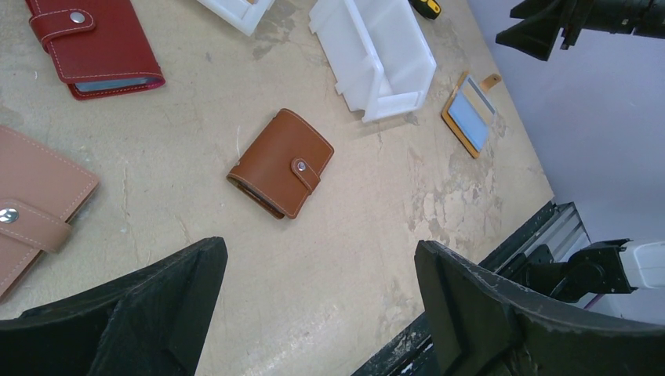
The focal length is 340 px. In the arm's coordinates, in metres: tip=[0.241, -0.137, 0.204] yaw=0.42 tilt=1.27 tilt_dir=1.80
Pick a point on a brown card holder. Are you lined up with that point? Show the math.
Brown card holder: at (275, 172)
Going straight down, the gripper lands at: (214, 283)
Gap right in the image ≈ 0.039 m
Gap up in the image ≈ 0.110 m
Image right, in the arm's axes = (cos(yaw), sin(yaw)) = (cos(0.42), sin(0.42)) = (0.913, 0.408)
Image up, in the arm's axes = (-sin(yaw), cos(yaw)) = (-0.408, 0.913)
Move = gap right * image right + gap up * image up = 0.039 * (0.913, 0.408) + 0.110 * (-0.408, 0.913) = (-0.009, 0.116) m
Goal = tip + move = (0.241, -0.137) + (-0.009, 0.116) = (0.232, -0.021) m
Distance to move = sqrt((-0.009)^2 + 0.116^2) = 0.116 m
Lined up (within 0.02 m)? 0.116 >= 0.02, so no
